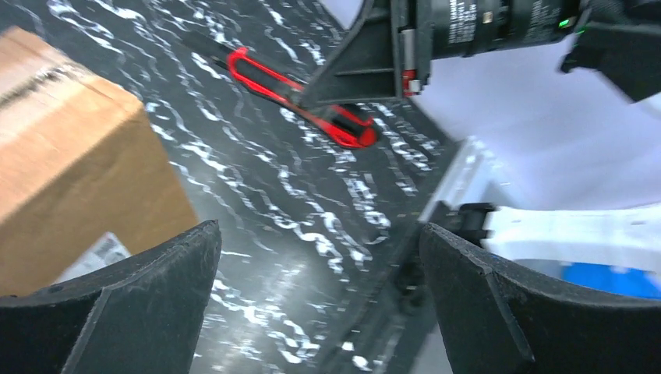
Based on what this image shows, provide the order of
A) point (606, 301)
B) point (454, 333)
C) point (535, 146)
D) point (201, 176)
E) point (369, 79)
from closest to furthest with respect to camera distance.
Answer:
point (606, 301) → point (454, 333) → point (369, 79) → point (201, 176) → point (535, 146)

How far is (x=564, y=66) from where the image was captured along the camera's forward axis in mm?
238

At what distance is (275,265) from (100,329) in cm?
41.5

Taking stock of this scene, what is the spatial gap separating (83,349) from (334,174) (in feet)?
1.656

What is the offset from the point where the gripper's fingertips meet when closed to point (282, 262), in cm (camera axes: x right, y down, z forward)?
(-5.8, 8.7, 33.4)

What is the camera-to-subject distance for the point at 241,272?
456 millimetres

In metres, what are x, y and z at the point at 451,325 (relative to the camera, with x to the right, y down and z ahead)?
(0.043, 0.046, 0.113)

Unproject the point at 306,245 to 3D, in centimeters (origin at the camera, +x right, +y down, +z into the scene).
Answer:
(-2.6, 8.2, 50.7)

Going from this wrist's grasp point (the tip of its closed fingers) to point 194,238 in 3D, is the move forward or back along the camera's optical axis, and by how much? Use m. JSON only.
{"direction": "back", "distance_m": 0.028}

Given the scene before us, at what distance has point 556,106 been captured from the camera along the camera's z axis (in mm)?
589

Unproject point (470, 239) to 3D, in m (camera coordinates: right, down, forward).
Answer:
(0.206, 0.069, 0.472)

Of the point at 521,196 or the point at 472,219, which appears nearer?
the point at 472,219

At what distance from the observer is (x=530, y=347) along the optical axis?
70mm

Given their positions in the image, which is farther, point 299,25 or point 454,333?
point 299,25

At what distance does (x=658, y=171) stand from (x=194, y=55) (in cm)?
79.6

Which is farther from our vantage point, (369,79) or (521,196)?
(521,196)

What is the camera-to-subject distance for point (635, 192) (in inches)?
24.40

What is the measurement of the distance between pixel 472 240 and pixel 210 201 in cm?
37.0

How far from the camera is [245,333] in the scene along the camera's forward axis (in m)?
0.437

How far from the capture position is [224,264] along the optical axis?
0.450 meters

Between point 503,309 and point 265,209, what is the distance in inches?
17.09

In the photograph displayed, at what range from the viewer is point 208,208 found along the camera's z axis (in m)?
0.461

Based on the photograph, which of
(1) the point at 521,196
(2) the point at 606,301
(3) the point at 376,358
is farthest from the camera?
(1) the point at 521,196

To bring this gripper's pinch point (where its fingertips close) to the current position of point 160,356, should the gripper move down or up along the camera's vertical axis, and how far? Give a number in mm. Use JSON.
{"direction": "down", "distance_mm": 30}

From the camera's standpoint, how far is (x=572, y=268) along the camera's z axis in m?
0.681

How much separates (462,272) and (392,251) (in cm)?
48.0

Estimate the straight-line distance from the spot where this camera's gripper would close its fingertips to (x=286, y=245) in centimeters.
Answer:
35.3
